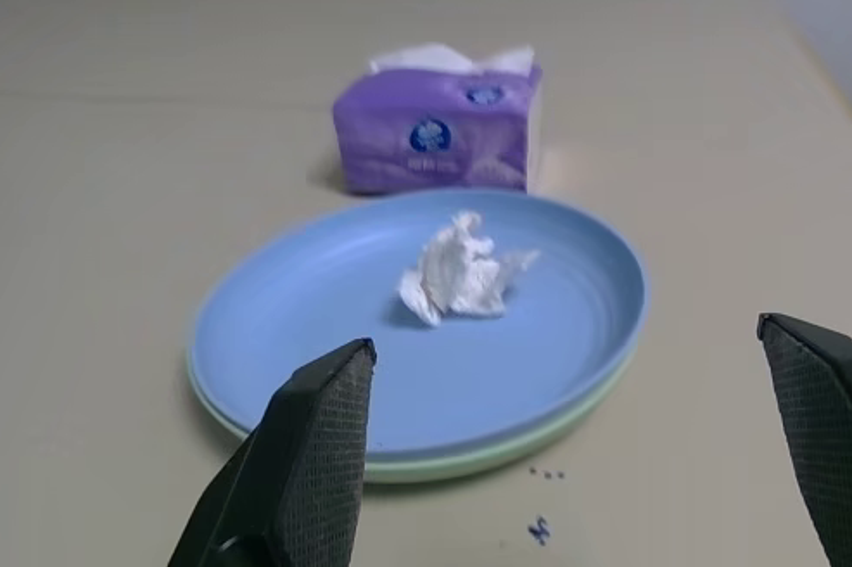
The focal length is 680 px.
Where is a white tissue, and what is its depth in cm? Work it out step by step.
Pixel: (460, 279)
Edges: (433, 325), (487, 239)
Apparent size = sqrt((487 - 433)**2 + (325 - 239)**2) = 102 px
Actual size ~ 5.0 cm
Depth = focal length * actual size / apparent size = 680 * 5.0 / 102 = 33.3 cm
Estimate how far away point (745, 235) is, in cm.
39.3
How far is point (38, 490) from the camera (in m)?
0.232
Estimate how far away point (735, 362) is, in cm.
30.9
